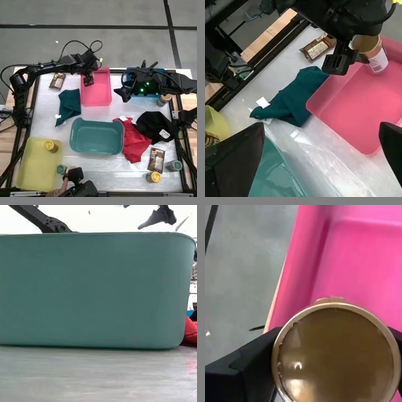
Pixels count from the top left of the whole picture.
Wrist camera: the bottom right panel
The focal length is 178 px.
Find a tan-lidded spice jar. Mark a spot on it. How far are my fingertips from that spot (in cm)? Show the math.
Where the fingertips would meet: at (333, 335), depth ≈ 11.0 cm
Tan-lidded spice jar: at (335, 352), depth ≈ 8.4 cm
Forward = object depth - fingertip depth = 8.4 - 11.0 = -2.6 cm
Right of the fingertips ≈ -0.1 cm
Down from the fingertips ≈ 0.4 cm
Distance = √(forward² + right² + down²) = √((-2.6)² + (-0.1)² + 0.4²) = 2.6 cm
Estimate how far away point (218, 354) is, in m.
1.363
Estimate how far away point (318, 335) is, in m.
0.084
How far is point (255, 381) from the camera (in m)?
0.068
